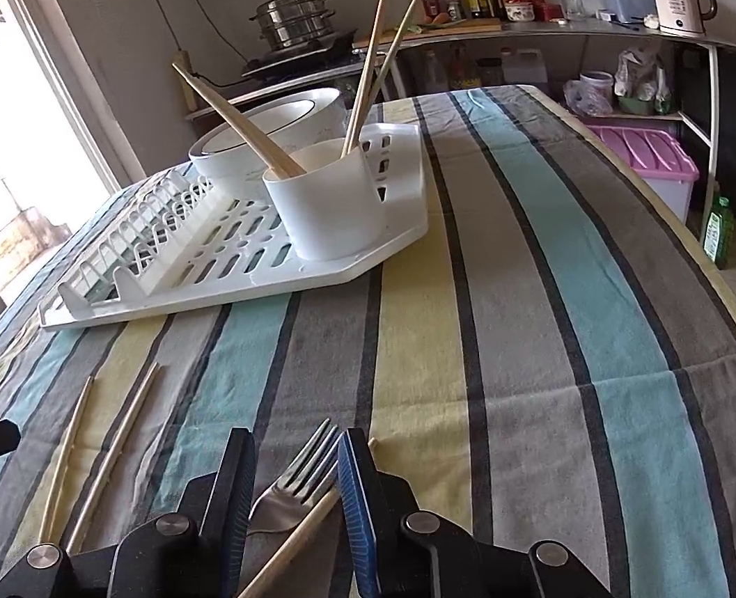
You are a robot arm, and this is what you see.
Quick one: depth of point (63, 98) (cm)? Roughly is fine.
98 cm
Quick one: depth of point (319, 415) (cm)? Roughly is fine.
20 cm
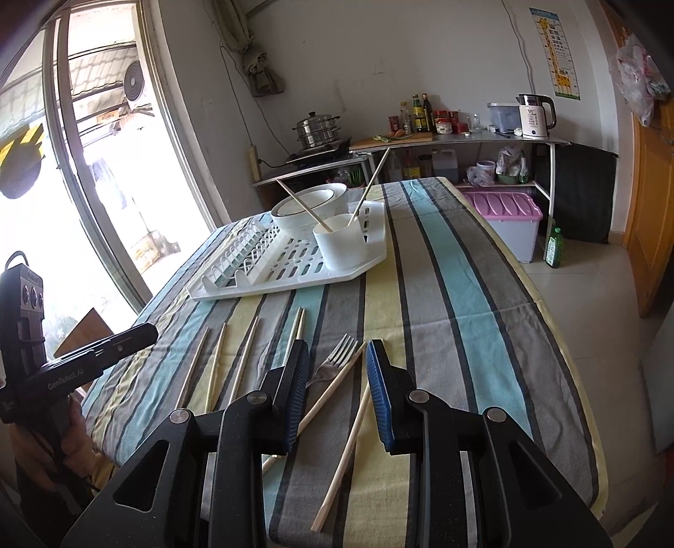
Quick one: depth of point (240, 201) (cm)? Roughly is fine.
142 cm
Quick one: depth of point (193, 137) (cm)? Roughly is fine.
107 cm
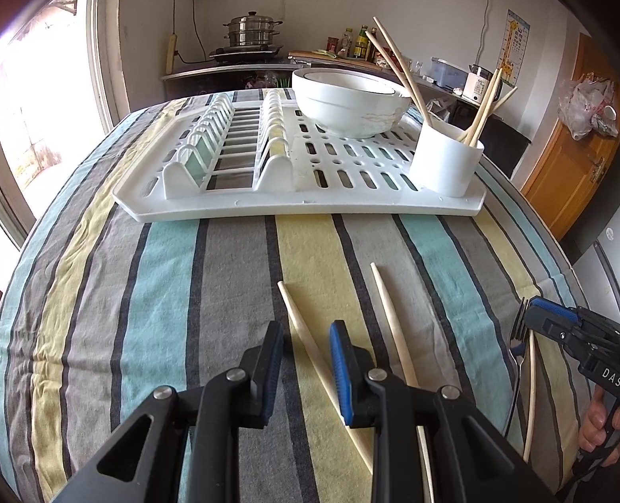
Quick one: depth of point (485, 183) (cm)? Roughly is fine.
29 cm
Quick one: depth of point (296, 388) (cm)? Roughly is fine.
11 cm
